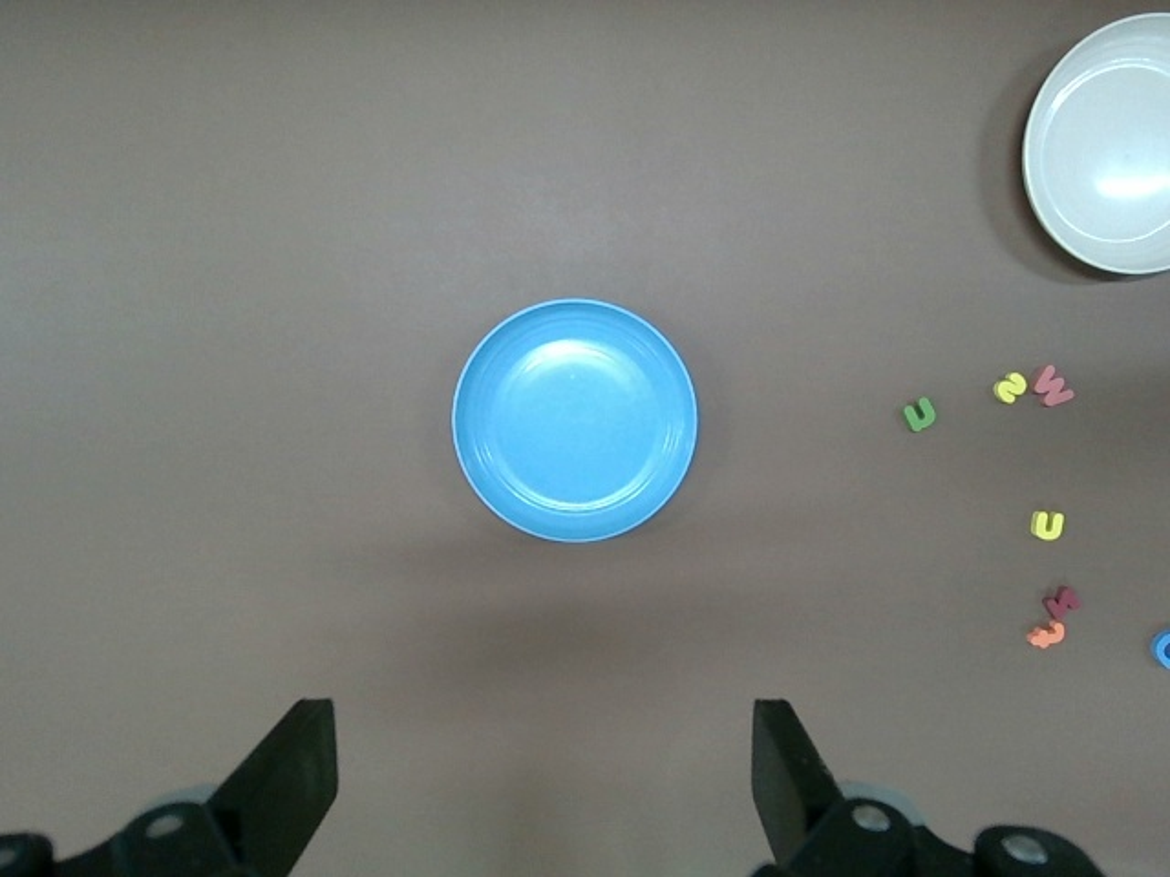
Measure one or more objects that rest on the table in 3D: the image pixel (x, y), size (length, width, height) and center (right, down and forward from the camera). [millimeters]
blue plate: [574, 421], [193, 191, 21], [-9, -14, 587] mm

